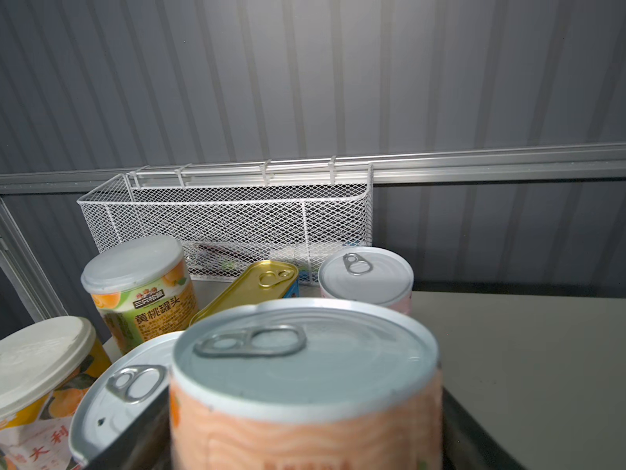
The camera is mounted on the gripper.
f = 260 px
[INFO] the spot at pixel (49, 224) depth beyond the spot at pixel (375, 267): 340 millimeters.
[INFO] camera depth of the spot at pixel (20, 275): 616 millimeters.
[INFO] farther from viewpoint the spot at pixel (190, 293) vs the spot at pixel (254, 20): The spot at pixel (254, 20).
